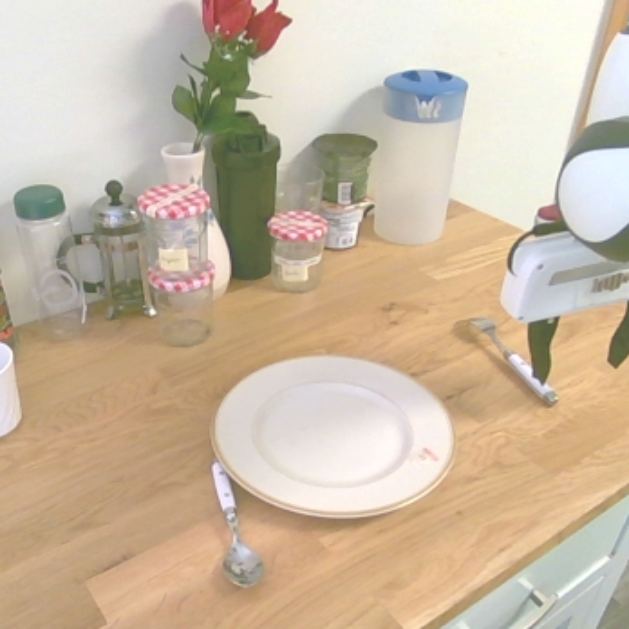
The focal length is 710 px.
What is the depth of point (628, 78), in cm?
53.8
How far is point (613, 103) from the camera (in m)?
0.555
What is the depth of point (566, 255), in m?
0.634
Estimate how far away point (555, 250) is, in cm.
63.0
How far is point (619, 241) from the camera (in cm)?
48.8
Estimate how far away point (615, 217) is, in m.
0.479
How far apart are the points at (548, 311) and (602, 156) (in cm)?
21.9
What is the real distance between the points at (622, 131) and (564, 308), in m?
0.235
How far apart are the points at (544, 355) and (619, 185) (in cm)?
27.5
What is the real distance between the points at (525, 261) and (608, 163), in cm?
16.9
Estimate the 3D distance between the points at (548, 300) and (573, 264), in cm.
3.9
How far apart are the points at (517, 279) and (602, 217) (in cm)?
16.2
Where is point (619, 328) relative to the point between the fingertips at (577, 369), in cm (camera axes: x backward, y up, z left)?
1.9, 4.3, -3.5
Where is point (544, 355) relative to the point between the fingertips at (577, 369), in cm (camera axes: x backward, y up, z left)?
3.9, 1.4, 5.1
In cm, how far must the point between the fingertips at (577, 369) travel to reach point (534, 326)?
9.1
